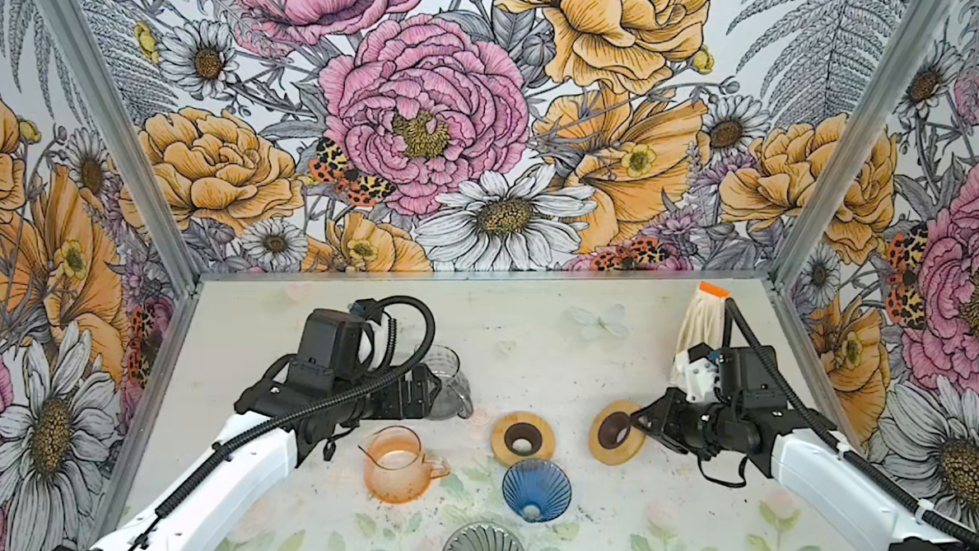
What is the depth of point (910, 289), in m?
0.94
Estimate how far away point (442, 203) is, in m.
1.15
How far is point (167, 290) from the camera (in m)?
1.22
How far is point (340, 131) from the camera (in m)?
1.04
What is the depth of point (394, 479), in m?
0.96
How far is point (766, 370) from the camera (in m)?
0.64
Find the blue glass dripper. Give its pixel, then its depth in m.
(529, 486), 0.909 m
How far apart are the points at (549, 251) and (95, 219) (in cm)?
79.1
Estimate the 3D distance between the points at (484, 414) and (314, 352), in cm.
45.2
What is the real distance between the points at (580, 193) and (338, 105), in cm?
44.5
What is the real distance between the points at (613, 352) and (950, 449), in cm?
49.7
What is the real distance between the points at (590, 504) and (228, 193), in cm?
82.4
